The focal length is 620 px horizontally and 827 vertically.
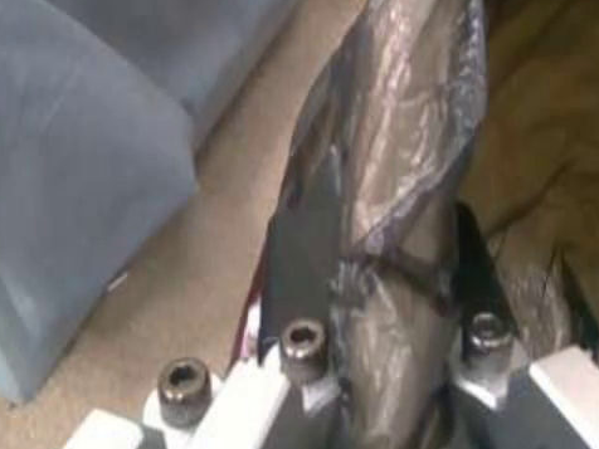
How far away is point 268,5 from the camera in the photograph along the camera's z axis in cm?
63.1

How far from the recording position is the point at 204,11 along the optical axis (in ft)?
1.700

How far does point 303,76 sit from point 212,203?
0.186m

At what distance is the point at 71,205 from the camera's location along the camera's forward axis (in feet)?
1.220

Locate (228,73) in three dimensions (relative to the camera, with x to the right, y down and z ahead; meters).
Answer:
(-0.065, -0.106, 0.579)

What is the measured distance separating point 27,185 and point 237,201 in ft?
0.976

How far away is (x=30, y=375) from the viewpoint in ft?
1.634

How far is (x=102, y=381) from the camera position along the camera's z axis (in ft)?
1.743

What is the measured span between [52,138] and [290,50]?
460 millimetres

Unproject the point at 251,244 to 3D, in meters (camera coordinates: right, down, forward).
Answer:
(-0.046, 0.014, 0.610)

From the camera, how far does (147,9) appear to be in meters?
0.446

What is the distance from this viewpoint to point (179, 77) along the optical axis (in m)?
0.498

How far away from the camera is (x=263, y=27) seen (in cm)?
63.5

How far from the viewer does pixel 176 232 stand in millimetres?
619

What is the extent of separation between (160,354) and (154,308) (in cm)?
3.9

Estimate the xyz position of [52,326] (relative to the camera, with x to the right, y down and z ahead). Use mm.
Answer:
(-158, 49, 406)

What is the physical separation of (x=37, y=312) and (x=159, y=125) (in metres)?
0.117
